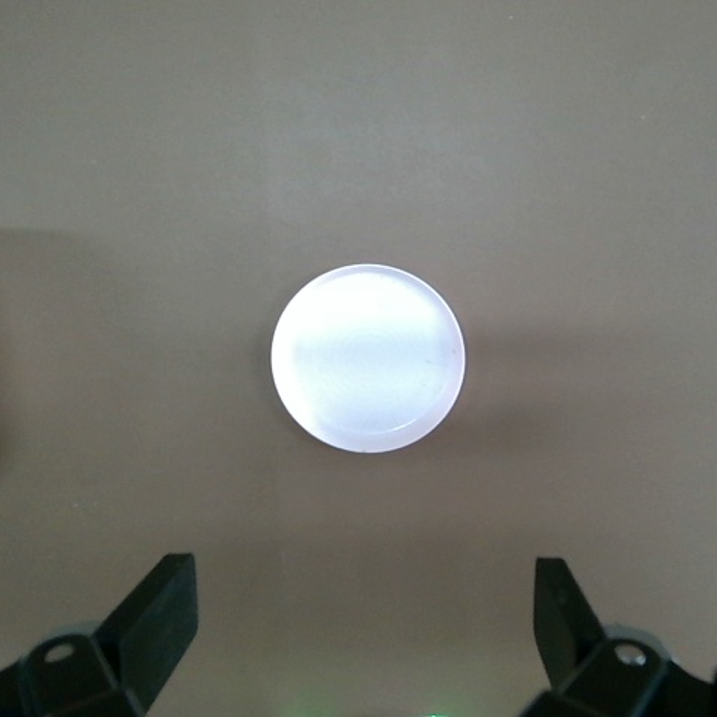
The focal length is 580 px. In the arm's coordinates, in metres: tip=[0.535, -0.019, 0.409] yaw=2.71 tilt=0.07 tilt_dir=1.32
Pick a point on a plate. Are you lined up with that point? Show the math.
Plate: pixel (368, 354)
Where the gripper would land: (389, 345)
Error right in the picture ≈ -0.021 m
Error up in the picture ≈ -0.010 m
Picture right, in the arm's axes = (cos(yaw), sin(yaw)) = (cos(2.71), sin(2.71)) = (-0.908, 0.418)
Picture up, in the arm's axes = (-sin(yaw), cos(yaw)) = (-0.418, -0.908)
Move = error right · picture right + error up · picture up = -0.021 · (-0.908, 0.418) + (-0.010) · (-0.418, -0.908) = (0.023, 0.000) m
New position = tip + move = (0.535, -0.019) + (0.023, 0.000) = (0.558, -0.019) m
Length of the move = √(0.023² + 0.000²) = 0.023 m
Lined up (within 0.02 m)? 0.023 ≥ 0.02, so no
